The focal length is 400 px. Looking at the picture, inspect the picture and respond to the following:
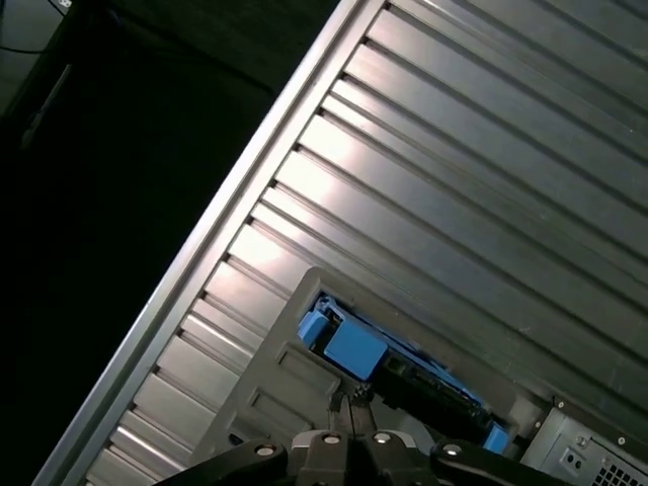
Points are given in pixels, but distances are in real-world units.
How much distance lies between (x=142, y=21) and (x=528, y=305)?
105.9cm

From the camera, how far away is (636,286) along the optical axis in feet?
1.18

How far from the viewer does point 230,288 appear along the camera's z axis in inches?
14.18

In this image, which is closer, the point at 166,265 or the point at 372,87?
the point at 372,87

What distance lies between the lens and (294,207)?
364mm

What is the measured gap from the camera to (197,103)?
117.0 centimetres

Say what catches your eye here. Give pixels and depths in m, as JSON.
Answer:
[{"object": "disk", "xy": [355, 348], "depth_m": 0.201}]

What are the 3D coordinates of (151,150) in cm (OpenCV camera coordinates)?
(-50.6, -28.4, 116.8)

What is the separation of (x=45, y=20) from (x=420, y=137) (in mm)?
1203

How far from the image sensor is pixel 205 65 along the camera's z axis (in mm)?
1176

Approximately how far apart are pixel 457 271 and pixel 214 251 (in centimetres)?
22.0

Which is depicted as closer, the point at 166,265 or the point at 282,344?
the point at 282,344

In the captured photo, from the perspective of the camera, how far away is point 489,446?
197 mm

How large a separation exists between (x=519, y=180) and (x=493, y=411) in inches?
7.95

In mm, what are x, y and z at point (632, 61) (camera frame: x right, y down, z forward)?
(284, -172, 366)

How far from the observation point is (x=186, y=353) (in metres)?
0.36

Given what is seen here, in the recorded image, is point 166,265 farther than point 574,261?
Yes

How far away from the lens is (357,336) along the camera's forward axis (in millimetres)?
202
